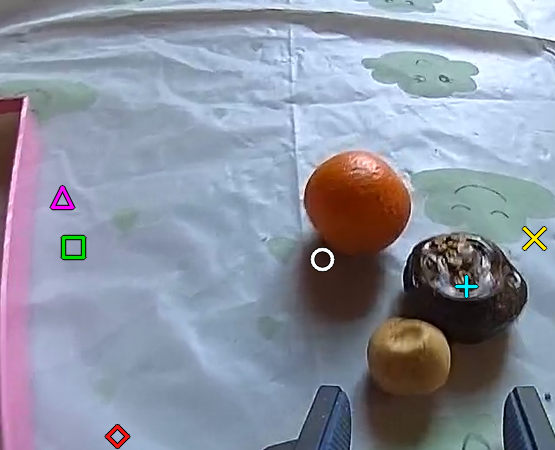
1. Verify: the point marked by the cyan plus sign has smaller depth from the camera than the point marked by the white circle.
yep
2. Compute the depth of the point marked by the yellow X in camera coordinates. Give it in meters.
roughly 0.207 m
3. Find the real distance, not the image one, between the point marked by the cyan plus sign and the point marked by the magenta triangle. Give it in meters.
roughly 0.167 m
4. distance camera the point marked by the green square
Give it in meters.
roughly 0.201 m
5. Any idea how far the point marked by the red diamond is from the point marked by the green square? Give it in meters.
roughly 0.079 m
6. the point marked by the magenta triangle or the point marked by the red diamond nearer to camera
the point marked by the red diamond
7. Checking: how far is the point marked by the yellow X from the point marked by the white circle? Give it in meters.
roughly 0.092 m
